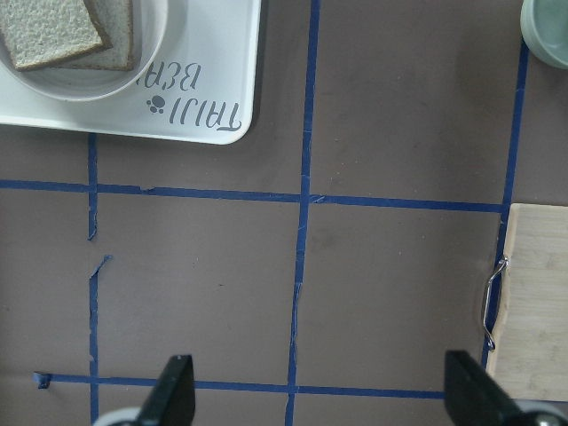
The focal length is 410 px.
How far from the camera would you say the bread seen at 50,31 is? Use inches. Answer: Around 16.7 in.
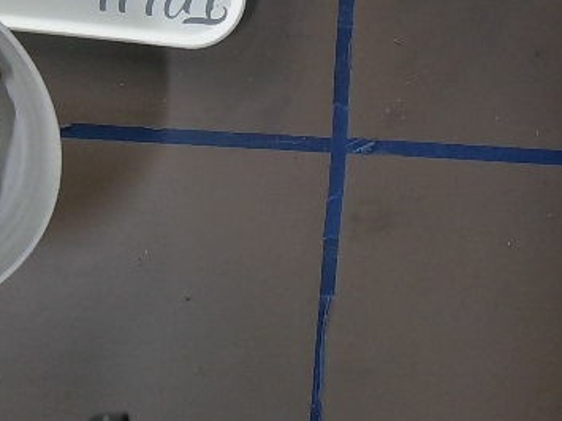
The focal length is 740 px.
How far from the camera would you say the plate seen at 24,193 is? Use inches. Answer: Around 17.3 in.
